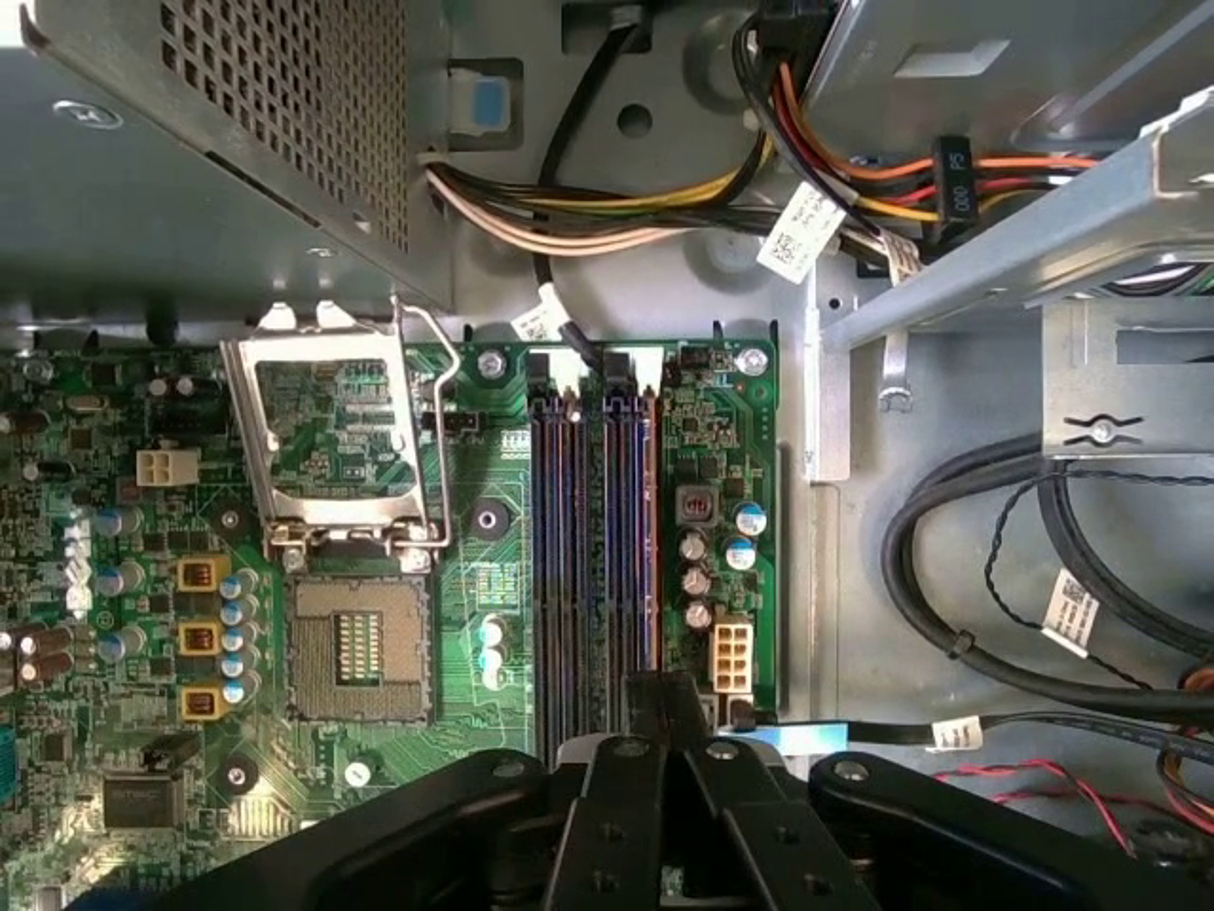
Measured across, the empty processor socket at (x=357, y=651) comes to 4cm.
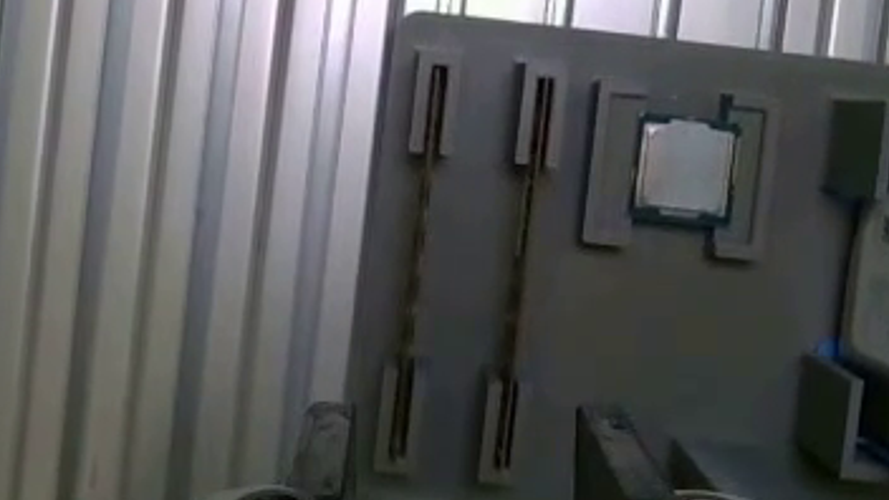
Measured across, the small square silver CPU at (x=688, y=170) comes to 3cm.
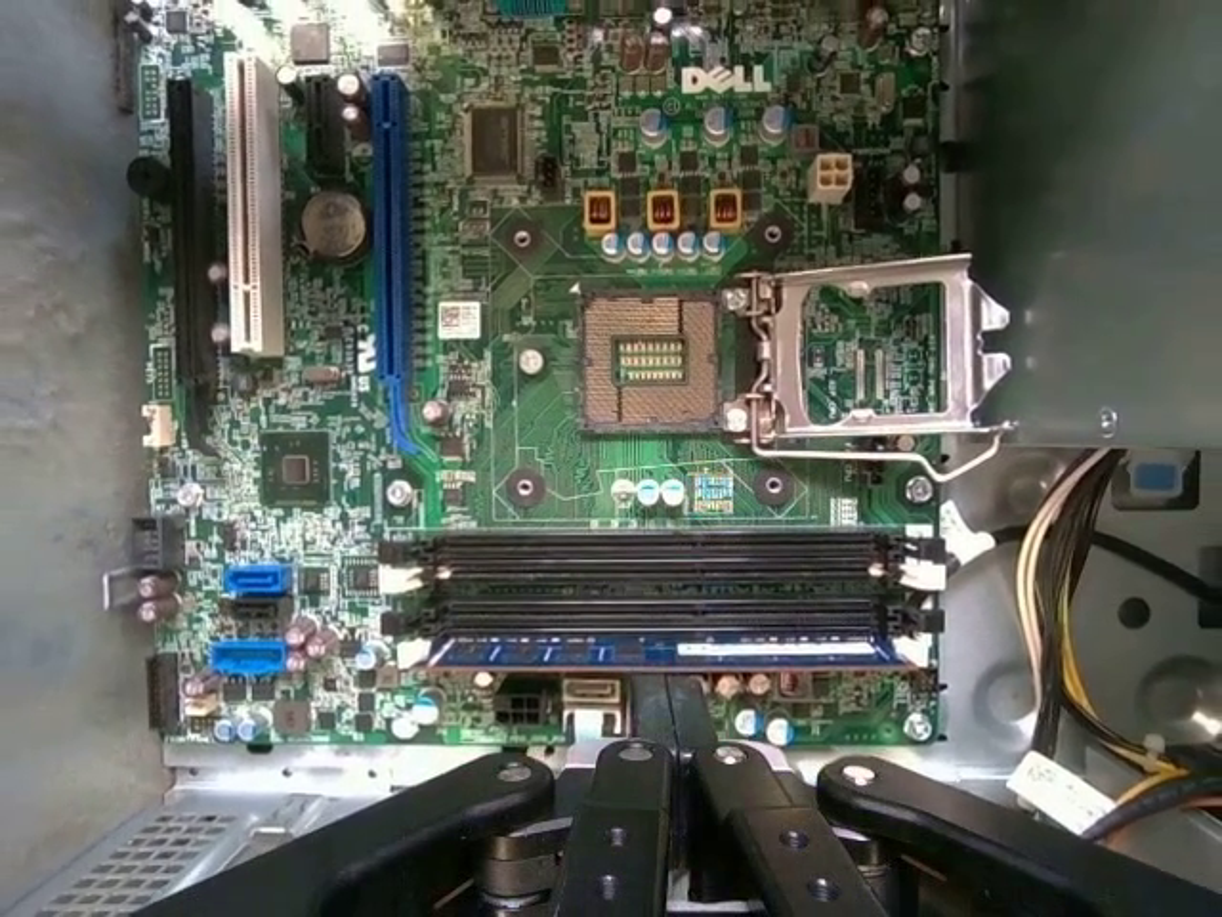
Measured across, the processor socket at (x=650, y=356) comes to 4cm.
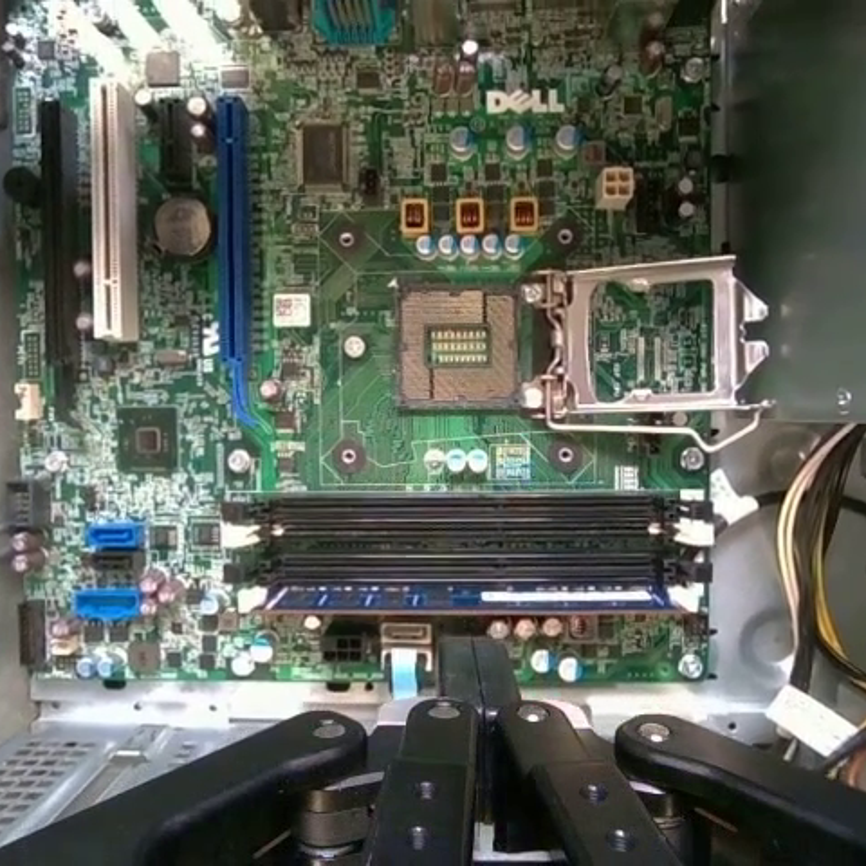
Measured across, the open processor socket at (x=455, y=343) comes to 4cm.
